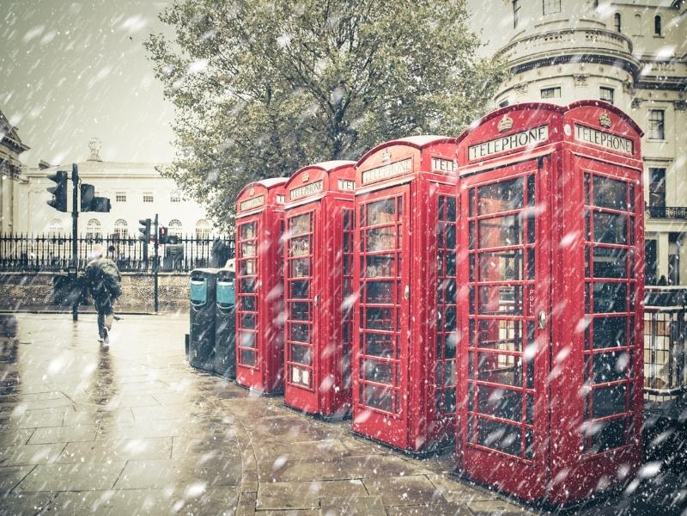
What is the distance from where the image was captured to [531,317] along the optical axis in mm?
3834

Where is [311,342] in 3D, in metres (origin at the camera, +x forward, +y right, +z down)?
(6.21, -0.38, 1.00)

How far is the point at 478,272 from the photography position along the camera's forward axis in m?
4.20

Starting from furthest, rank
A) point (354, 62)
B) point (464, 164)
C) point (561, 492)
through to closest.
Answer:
point (354, 62) → point (464, 164) → point (561, 492)

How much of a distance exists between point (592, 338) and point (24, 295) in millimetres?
23421

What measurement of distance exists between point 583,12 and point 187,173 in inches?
907

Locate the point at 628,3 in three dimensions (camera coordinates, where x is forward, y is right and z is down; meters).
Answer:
(32.62, 17.68, -15.82)

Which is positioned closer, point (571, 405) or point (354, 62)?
point (571, 405)

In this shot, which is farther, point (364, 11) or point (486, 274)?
point (364, 11)

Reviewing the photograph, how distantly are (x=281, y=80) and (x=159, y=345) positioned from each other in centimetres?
821

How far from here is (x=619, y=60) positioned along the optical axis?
2811 centimetres

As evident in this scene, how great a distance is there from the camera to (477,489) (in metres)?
4.05

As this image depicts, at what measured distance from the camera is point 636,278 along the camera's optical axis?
4148 mm

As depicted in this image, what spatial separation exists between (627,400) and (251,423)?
3822 millimetres

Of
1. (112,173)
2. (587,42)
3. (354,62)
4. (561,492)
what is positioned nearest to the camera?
(561,492)

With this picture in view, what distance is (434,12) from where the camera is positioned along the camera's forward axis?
15.3m

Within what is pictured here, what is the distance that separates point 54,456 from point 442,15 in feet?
49.7

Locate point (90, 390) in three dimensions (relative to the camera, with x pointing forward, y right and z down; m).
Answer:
(7.52, -3.62, 1.89)

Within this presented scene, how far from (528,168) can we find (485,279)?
3.75ft

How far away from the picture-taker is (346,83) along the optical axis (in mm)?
14938

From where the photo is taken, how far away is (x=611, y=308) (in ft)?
13.8

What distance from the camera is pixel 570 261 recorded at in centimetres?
365

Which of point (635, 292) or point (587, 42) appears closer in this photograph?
point (635, 292)
